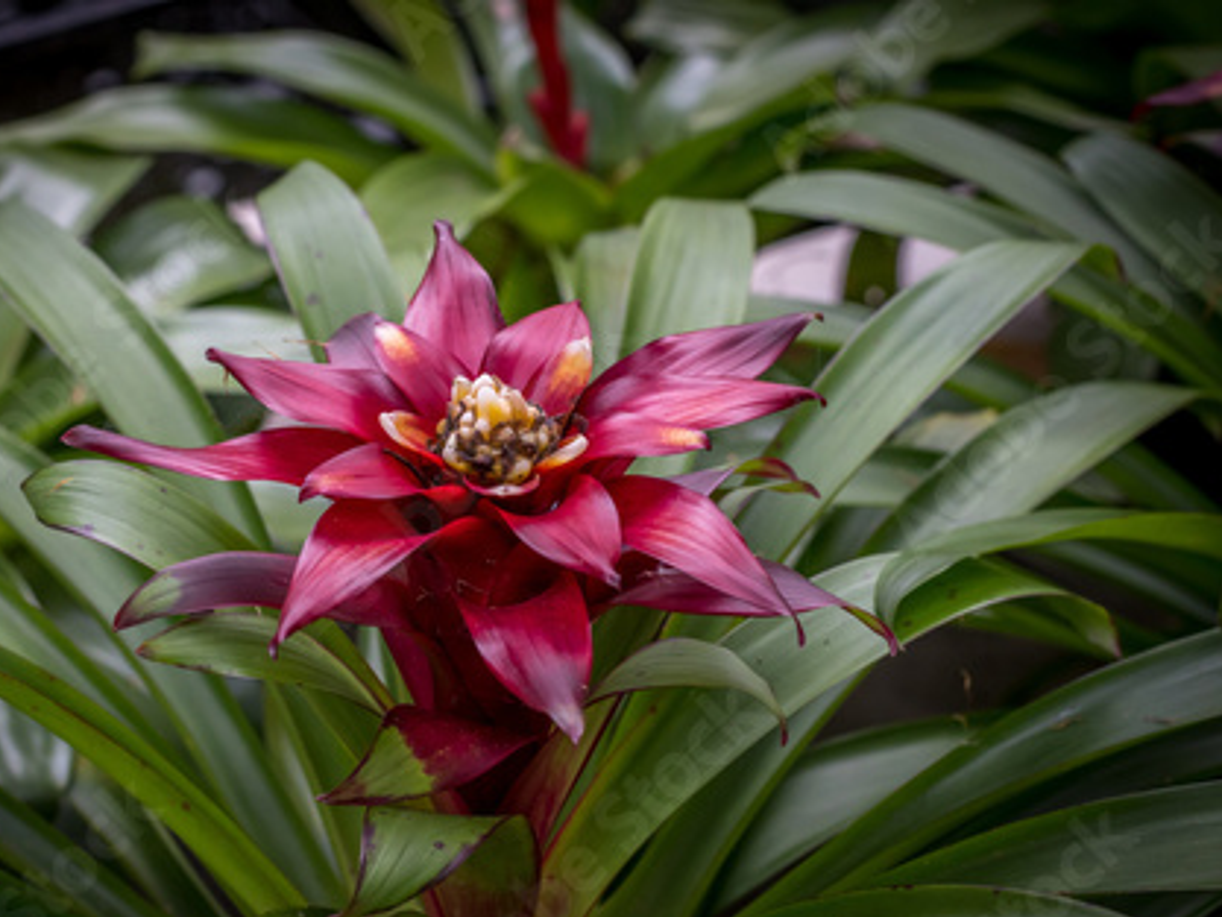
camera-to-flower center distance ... 0.444 metres
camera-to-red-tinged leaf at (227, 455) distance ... 0.453 metres
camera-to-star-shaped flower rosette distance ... 0.442 metres
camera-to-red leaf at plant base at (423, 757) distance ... 0.449 metres
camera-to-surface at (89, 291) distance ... 0.597 metres
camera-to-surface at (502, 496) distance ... 0.438 metres
